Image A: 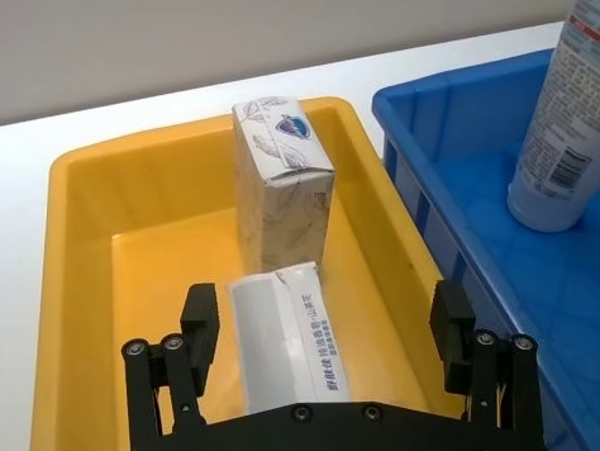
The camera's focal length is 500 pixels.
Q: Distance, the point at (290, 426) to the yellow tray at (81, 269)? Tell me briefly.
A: I get 19.8 cm.
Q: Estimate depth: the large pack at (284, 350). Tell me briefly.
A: 16.6 cm.
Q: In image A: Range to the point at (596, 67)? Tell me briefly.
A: It's about 24.0 cm away.
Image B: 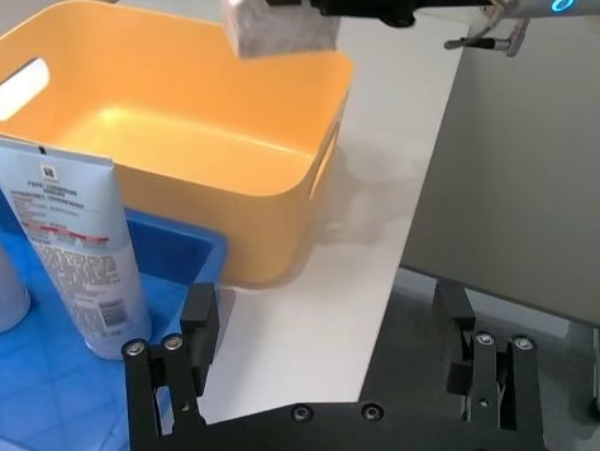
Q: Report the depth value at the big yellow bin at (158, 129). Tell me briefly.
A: I'd estimate 53.9 cm.
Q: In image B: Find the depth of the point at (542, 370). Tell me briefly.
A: It's about 117.6 cm away.
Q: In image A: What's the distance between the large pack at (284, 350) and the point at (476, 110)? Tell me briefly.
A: Roughly 24.3 cm in a straight line.
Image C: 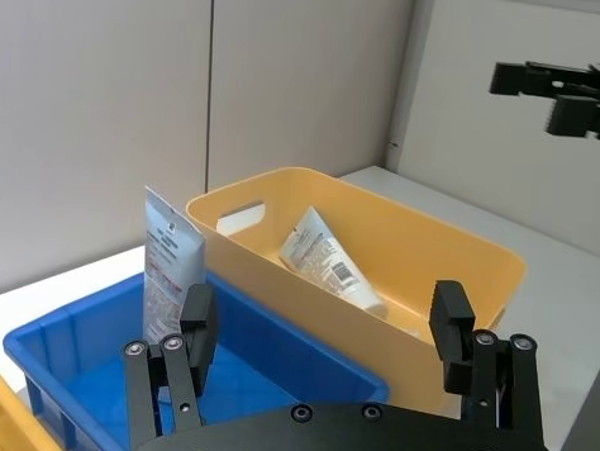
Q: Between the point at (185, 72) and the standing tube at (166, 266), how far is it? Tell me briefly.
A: About 29.2 cm apart.
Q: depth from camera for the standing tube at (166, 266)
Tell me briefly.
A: Somewhere near 35.5 cm.
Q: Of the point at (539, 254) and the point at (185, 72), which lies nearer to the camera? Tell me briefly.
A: It's the point at (185, 72).
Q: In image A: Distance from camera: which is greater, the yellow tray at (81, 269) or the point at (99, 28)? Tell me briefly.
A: It would be the point at (99, 28).
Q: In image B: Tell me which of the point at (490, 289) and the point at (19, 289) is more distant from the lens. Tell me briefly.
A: Farther: the point at (490, 289)
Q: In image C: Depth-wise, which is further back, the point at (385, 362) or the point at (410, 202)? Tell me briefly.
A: Probably the point at (410, 202).
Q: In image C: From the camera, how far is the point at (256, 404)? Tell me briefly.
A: Depth: 42.6 cm.
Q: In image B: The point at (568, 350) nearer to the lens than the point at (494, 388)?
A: no
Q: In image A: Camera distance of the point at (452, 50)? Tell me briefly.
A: Close to 46.5 cm.
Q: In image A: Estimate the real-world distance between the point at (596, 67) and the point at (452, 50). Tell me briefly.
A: 24.1 cm or so.
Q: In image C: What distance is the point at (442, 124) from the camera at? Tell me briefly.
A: 90.9 cm or so.
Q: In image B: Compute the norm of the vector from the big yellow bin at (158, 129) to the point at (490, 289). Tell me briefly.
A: 93.8 cm
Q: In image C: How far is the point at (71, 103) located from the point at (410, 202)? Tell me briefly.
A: Around 58.0 cm, point to point.
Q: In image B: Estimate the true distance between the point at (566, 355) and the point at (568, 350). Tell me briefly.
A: 1.8 cm or so.
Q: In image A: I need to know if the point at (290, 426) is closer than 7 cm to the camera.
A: no
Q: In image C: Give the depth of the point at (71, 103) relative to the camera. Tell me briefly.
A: It's roughly 47.4 cm from the lens.
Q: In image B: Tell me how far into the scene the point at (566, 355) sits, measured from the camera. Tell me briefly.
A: About 121.3 cm.
